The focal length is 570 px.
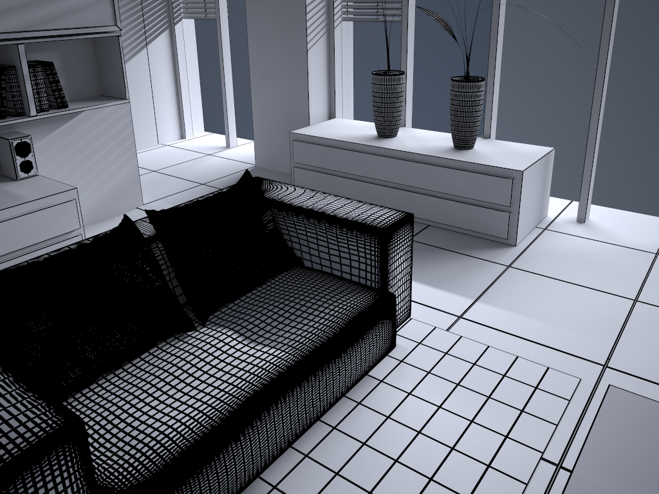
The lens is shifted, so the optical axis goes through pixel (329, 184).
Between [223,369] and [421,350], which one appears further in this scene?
[421,350]

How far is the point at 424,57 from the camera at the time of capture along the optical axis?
14141 millimetres

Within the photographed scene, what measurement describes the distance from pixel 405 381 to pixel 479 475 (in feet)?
1.55

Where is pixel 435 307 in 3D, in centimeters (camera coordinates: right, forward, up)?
(49, 262, -57)

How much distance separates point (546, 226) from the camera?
3482 millimetres

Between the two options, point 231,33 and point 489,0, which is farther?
point 489,0

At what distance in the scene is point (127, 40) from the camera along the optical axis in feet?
16.7

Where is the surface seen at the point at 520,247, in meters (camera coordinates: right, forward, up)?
(1.08, 3.21, -0.36)

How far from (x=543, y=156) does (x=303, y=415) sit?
2255mm

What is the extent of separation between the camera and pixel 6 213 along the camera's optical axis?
2.68 m

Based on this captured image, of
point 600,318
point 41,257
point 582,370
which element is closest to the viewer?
point 41,257

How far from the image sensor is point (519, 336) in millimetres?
2394

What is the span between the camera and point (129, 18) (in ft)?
16.6

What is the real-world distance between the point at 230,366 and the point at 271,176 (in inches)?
113

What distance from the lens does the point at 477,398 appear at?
203 cm

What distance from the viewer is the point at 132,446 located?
144cm

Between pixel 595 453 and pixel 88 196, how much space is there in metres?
3.21

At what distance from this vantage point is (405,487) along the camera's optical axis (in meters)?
1.67

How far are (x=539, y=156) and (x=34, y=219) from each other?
2.76 meters

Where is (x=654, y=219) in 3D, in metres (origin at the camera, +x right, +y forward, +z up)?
(2.05, 3.57, -0.22)

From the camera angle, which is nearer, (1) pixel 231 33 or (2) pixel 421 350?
(2) pixel 421 350

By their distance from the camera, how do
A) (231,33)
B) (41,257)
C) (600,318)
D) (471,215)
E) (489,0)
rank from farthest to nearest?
(489,0), (231,33), (471,215), (600,318), (41,257)

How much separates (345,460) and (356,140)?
2.31 metres
